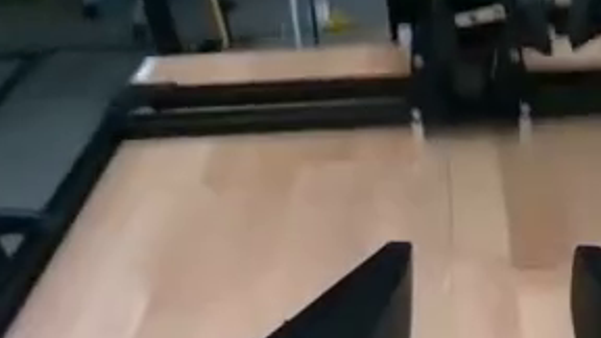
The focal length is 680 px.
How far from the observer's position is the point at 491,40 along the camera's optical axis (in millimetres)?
607

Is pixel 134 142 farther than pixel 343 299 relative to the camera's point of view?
Yes

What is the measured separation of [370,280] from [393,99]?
605mm

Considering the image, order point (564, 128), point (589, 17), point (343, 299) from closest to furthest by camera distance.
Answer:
point (343, 299), point (589, 17), point (564, 128)

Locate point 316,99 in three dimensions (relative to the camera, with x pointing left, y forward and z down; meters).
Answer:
(-0.019, 0.709, -0.073)

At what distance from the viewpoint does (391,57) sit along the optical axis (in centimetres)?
75.8

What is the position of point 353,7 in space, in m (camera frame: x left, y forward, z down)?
(-0.218, 2.683, -0.644)

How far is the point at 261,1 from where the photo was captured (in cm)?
274.1

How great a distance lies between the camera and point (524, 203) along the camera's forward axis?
54.7cm

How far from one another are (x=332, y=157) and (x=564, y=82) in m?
0.25

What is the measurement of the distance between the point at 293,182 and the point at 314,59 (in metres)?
0.21

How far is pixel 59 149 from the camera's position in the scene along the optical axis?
2.34 metres

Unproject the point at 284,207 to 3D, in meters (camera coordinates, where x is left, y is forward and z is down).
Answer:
(0.011, 0.598, 0.033)

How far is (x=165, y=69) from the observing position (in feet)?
2.66

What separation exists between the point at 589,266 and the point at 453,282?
41.6 cm

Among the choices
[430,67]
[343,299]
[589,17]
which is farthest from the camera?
[430,67]

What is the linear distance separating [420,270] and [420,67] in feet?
0.83

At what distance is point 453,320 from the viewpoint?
468mm

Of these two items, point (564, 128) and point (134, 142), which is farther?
point (134, 142)

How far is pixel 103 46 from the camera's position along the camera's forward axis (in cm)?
287.3

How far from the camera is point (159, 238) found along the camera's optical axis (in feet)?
1.95

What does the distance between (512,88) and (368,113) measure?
0.475 ft
